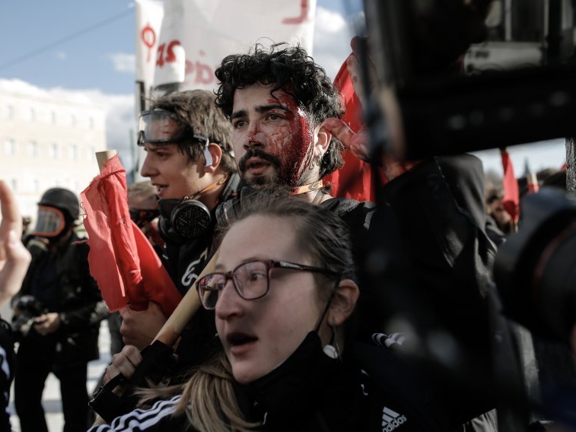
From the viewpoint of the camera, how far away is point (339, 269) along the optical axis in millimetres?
1598

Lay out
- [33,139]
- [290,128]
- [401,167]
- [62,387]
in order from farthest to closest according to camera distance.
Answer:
[33,139] → [62,387] → [290,128] → [401,167]

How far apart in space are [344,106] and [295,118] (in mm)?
346

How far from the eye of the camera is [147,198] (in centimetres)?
423

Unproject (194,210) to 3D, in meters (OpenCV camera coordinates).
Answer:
(-0.40, -0.02, 2.50)

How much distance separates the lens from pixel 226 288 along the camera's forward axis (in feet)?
4.78

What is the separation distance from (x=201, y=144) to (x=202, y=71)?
1.12m

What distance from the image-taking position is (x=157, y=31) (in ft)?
15.9

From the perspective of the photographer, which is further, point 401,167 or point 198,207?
point 198,207

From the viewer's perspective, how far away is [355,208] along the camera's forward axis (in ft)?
5.92

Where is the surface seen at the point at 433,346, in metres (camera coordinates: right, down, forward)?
(0.17, 0.15, 0.68)

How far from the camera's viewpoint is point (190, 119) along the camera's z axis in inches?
113

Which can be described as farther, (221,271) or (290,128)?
(290,128)

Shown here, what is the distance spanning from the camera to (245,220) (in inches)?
64.4

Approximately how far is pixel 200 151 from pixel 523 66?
232 cm

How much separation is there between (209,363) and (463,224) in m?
0.72

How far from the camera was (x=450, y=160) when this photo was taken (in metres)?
1.53

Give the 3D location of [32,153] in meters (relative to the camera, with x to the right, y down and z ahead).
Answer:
(-19.70, -4.84, 45.36)

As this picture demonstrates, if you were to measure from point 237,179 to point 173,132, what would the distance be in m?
0.38

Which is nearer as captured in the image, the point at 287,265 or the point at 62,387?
the point at 287,265

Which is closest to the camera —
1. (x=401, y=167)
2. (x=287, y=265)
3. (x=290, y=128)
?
(x=401, y=167)

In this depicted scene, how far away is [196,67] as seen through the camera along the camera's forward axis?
3.80m

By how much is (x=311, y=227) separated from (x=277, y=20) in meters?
2.23
